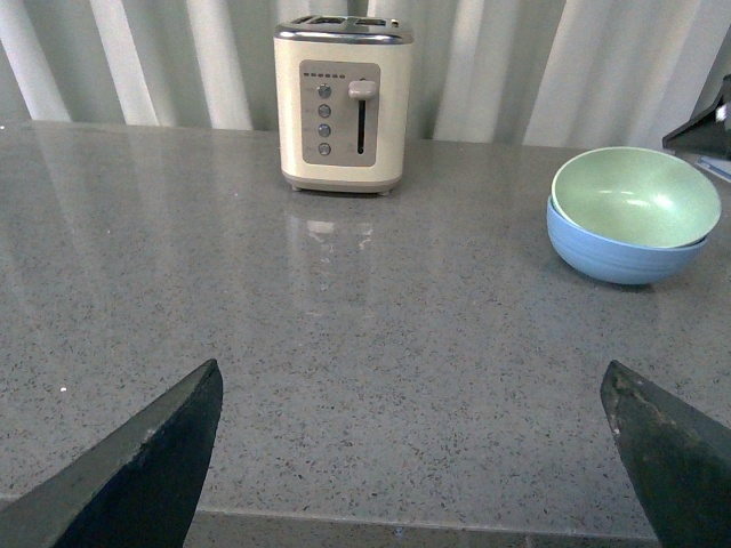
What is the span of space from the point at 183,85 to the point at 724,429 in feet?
2.882

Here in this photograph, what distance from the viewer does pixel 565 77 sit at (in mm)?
719

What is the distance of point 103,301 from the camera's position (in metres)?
0.361

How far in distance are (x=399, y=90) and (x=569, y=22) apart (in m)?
0.377

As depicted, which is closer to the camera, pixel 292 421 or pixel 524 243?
pixel 292 421

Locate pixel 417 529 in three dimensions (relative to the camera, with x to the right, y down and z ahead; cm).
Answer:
(2.5, 12.1, 22.0)

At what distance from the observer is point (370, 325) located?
348 millimetres

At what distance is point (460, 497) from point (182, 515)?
0.184 m

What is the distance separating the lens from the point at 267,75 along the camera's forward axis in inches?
29.90

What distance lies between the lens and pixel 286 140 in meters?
0.520

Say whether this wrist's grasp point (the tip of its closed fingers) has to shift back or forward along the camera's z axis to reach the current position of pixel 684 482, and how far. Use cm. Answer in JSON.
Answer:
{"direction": "back", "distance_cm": 2.4}

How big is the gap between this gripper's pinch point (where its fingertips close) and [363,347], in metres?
0.228

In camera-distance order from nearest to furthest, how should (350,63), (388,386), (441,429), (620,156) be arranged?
(441,429), (388,386), (620,156), (350,63)

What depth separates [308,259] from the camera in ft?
1.406

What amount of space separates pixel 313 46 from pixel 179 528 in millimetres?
467

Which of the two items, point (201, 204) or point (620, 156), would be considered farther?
point (201, 204)

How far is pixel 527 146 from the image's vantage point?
2.574 feet

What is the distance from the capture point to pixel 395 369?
0.310 metres

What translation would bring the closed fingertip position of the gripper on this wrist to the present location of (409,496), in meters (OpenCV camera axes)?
(0.014, 0.089, 0.131)

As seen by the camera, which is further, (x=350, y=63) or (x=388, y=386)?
(x=350, y=63)

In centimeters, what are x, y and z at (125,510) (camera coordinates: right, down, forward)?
(-3.5, 3.4, 6.7)

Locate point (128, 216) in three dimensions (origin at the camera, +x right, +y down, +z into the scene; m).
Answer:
(-0.260, -0.071, 0.498)

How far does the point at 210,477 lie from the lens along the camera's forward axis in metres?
0.238

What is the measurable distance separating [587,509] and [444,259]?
252 mm

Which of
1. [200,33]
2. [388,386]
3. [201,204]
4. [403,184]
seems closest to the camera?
[388,386]

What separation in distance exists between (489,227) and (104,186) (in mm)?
475

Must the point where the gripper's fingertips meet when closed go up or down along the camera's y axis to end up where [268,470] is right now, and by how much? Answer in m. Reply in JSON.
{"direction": "down", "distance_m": 0.080}
